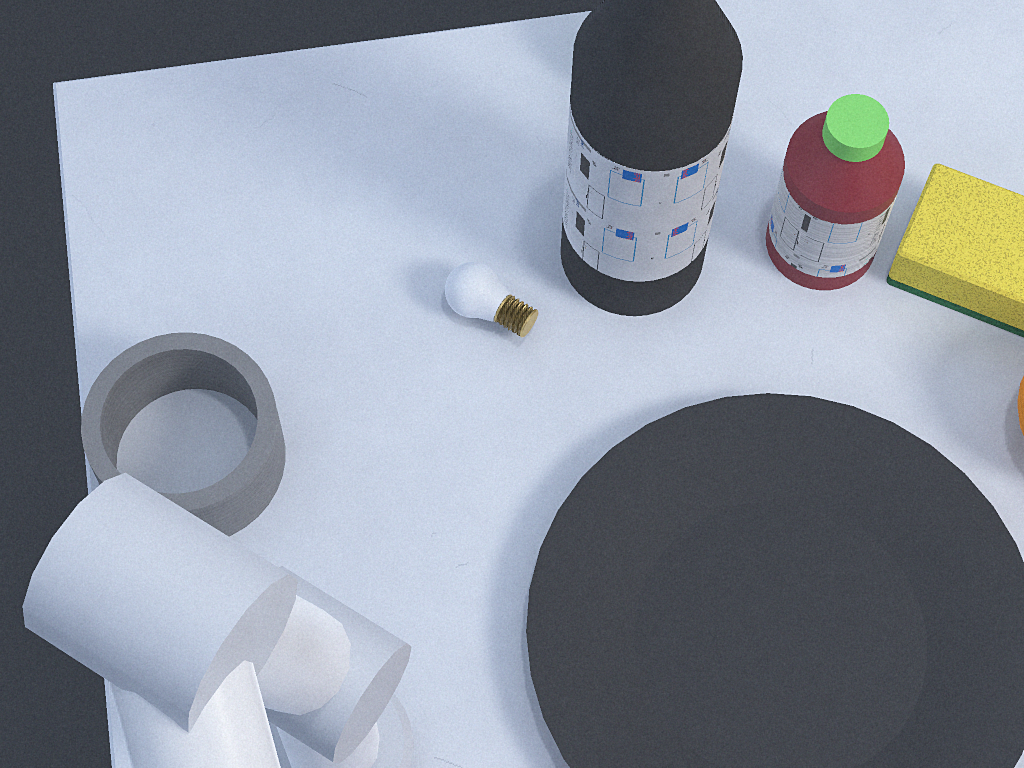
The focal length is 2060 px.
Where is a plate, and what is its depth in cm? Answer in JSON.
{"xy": [778, 599], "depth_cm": 100.7}
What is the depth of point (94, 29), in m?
2.168
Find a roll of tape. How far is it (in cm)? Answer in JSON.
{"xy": [179, 372], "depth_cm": 103.5}
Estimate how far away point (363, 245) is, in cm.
109.0
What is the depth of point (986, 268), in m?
1.047
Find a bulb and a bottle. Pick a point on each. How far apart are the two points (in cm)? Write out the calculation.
Bulb: pixel (487, 298), depth ≈ 105.1 cm
Bottle: pixel (835, 194), depth ≈ 100.0 cm
Gap across the image ≈ 17.6 cm
Depth gap = 105.1 - 100.0 = 5.1 cm
Distance = √(gap across the image² + depth gap²) = √(17.6² + 5.1²) = 18.3 cm
